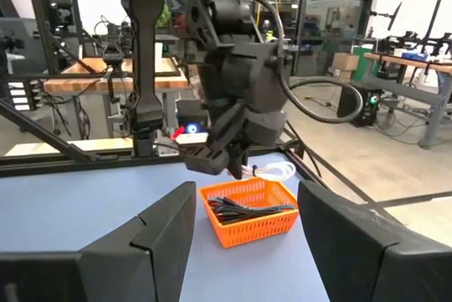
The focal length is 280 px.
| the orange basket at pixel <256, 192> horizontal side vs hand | right |
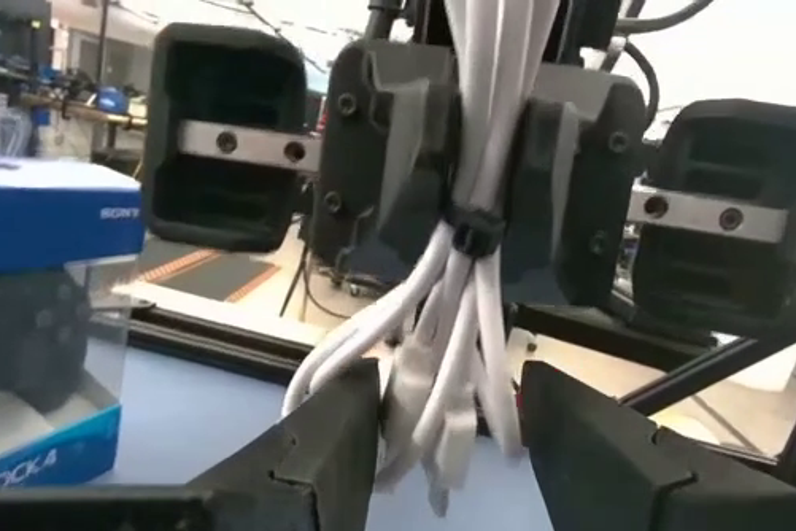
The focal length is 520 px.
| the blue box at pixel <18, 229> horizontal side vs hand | left |
